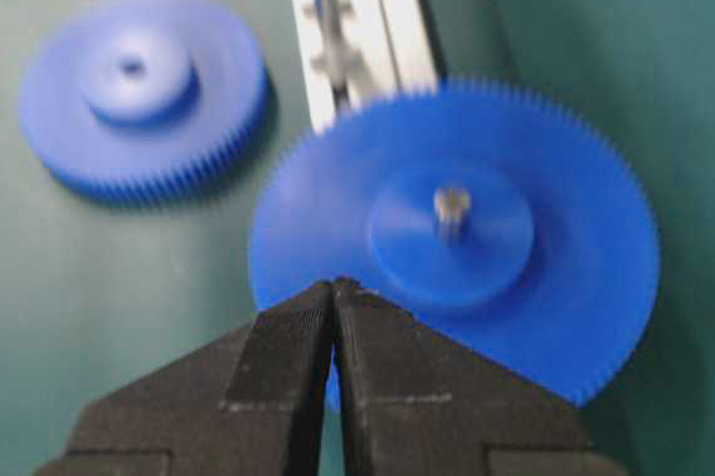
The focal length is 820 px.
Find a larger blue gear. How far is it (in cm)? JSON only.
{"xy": [545, 283], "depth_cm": 29.0}
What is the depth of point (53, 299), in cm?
36.2
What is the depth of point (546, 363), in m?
0.28
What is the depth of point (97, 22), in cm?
42.9
